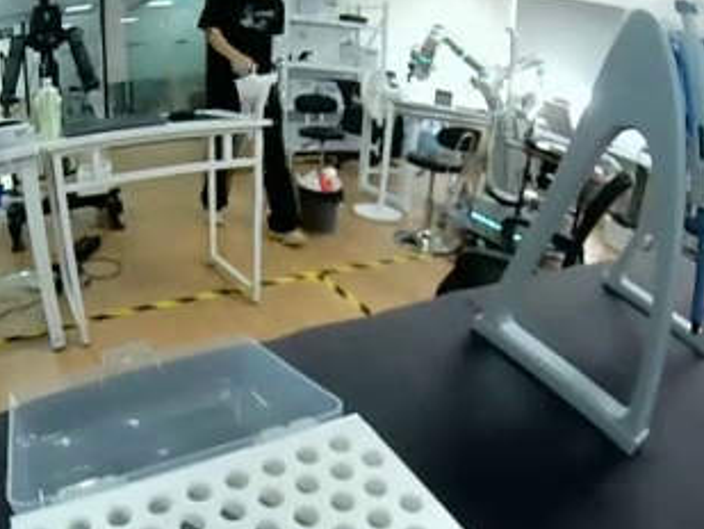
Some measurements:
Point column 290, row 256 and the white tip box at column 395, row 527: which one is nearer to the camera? The white tip box at column 395, row 527.
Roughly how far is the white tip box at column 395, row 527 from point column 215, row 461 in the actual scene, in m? Approximately 0.062 m.
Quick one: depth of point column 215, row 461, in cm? Approximately 14.2 cm.
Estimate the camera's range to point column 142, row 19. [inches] Approximately 186.8 in.
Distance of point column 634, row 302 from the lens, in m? Approximately 0.526 m.
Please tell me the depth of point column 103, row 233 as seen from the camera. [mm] Approximately 2554 mm.
